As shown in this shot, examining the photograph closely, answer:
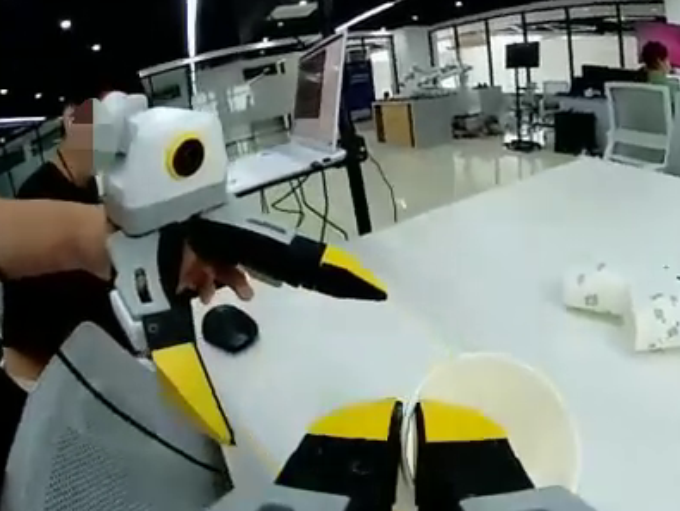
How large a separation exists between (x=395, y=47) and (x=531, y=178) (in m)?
5.407

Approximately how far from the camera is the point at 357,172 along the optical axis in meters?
0.862

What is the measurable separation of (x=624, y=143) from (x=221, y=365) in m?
2.305

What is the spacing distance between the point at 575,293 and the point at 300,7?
540.4 cm

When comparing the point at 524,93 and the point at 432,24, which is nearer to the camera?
the point at 524,93

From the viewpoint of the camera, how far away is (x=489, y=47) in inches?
183.13

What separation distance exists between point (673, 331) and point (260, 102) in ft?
19.719

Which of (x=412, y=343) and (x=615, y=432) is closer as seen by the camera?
(x=615, y=432)

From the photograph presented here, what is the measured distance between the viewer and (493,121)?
4.736 metres

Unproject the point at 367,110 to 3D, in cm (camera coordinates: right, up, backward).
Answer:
(39.7, 234.1, -555.9)

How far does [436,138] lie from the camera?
191.12 inches

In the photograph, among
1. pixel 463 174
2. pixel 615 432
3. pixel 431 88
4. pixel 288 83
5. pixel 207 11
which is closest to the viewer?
pixel 615 432

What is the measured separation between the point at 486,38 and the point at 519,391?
6035 millimetres

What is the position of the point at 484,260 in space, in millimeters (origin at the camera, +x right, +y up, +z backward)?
(223, -10, -531)

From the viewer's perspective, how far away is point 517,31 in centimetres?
430.0

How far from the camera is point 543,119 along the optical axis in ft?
13.830

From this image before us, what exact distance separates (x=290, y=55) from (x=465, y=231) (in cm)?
578.8

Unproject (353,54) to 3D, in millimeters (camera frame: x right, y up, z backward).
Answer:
(117, 3203, -5174)

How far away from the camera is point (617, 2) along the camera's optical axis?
3033mm

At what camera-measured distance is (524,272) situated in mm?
479

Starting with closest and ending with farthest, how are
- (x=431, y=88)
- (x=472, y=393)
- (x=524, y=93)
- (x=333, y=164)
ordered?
(x=472, y=393), (x=333, y=164), (x=524, y=93), (x=431, y=88)

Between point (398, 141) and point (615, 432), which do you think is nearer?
point (615, 432)

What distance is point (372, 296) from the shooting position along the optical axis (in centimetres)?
23.5
